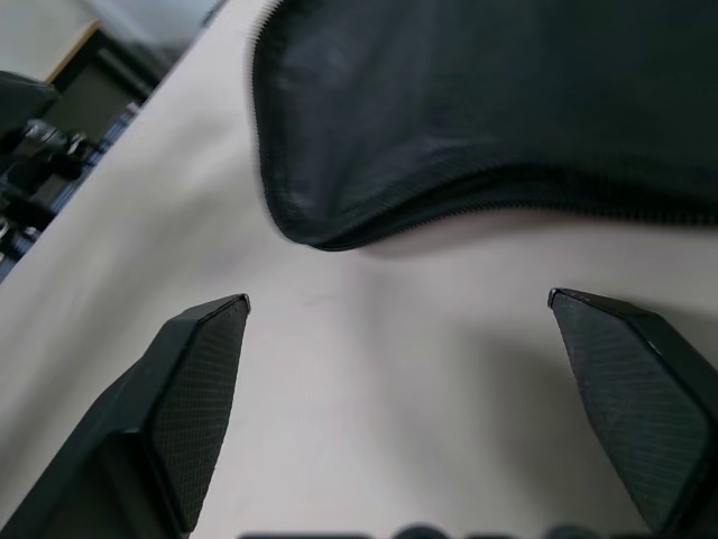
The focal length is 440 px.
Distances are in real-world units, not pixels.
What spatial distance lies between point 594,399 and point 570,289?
0.026 m

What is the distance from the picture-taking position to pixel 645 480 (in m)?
0.070

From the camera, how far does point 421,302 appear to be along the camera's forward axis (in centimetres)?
14.2

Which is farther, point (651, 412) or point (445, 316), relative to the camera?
point (445, 316)

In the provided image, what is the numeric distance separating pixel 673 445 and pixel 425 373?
0.071m

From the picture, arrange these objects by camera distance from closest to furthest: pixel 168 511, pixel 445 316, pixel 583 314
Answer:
pixel 168 511, pixel 583 314, pixel 445 316

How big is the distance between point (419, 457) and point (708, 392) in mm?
74

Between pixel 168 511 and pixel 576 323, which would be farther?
pixel 576 323

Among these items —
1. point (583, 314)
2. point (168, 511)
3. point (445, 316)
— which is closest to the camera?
point (168, 511)

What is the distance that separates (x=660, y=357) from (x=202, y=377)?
7.3cm

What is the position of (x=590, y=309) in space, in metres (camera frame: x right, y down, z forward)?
(0.047, 0.008, 0.087)

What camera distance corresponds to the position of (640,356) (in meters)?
0.071

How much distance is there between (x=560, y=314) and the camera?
0.101 meters

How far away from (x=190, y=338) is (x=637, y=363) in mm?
73

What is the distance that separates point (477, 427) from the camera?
11.1 centimetres

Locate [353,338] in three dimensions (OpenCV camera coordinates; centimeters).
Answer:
(0.0, 2.3, 15.2)

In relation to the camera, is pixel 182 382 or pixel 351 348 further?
pixel 351 348

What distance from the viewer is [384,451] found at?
0.125 meters

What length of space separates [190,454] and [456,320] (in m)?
0.084

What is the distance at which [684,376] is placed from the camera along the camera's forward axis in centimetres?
6.4

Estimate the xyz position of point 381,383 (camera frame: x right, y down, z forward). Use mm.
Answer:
(9, 35, 137)

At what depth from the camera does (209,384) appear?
79 millimetres

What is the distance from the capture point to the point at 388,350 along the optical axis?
14.2cm
